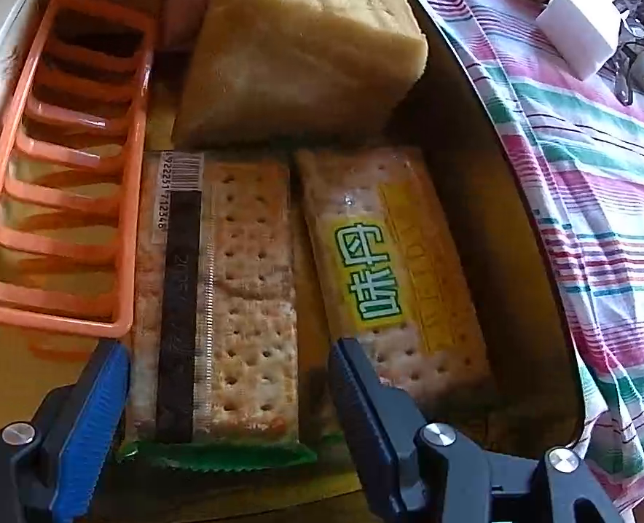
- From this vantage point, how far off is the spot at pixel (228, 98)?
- approx. 5.1 in
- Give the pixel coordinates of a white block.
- (582, 25)
